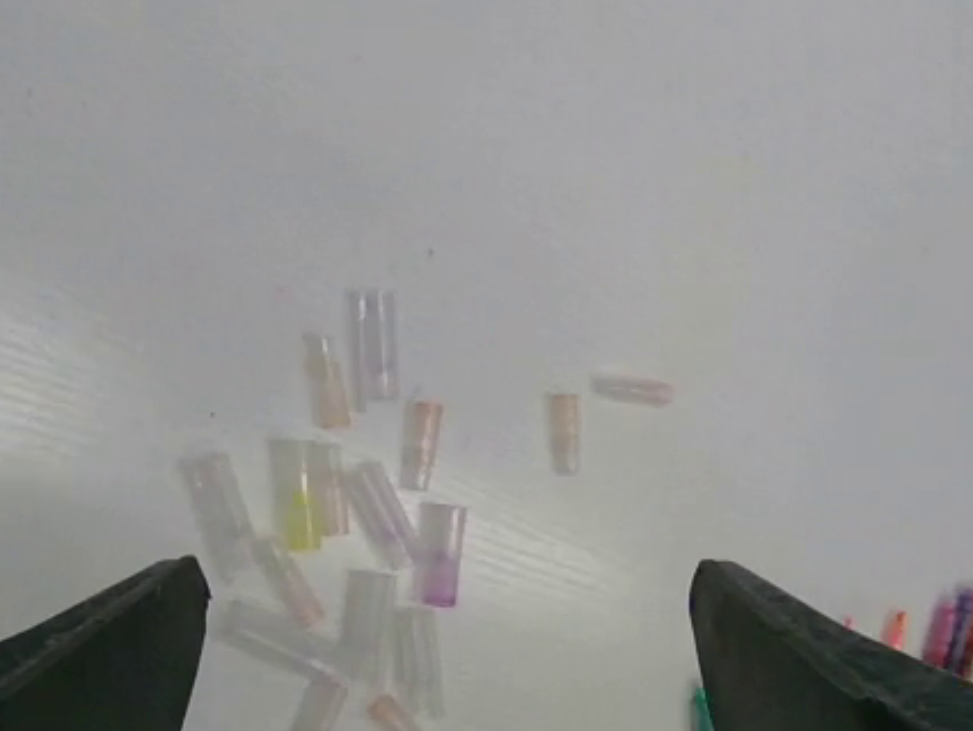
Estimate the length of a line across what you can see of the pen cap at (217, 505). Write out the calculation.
True span ≈ 4.1 cm
Endpoints: (200, 453), (239, 568)
Span in the image = √((239 − 200)² + (568 − 453)²) = 121 px
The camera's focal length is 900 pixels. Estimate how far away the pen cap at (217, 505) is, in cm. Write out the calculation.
Distance = focal length × true span ÷ span in the image = 900 × 4.1 ÷ 121 = 30.5 cm
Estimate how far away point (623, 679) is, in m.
0.39
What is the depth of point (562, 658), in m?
0.37
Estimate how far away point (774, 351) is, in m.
0.42
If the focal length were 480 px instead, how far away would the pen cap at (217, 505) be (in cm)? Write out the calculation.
Distance = focal length × true span ÷ span in the image = 480 × 4.1 ÷ 121 = 16.3 cm
